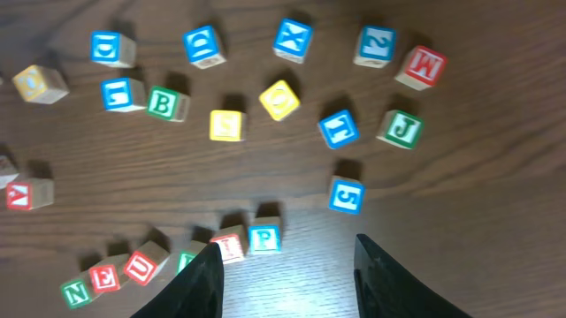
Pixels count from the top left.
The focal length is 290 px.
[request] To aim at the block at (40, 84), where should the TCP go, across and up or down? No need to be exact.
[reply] Left 258 millimeters, up 16 millimeters
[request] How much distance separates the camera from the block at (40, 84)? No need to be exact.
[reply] 303 millimeters
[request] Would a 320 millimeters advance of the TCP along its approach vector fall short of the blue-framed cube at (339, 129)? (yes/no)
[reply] No
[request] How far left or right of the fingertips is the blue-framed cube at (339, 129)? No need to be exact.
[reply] Right 56 millimeters
